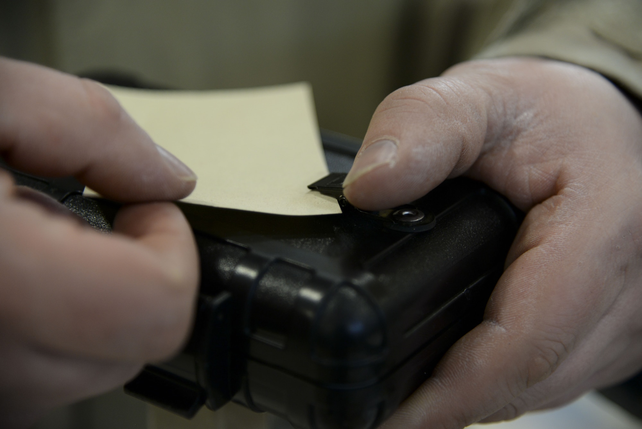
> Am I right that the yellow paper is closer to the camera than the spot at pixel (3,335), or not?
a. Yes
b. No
b.
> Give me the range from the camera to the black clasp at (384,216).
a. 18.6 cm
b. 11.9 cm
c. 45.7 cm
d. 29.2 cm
a.
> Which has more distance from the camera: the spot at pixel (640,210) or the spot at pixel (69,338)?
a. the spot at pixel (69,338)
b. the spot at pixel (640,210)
b.
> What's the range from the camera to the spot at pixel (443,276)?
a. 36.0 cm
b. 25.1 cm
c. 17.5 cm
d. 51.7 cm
c.
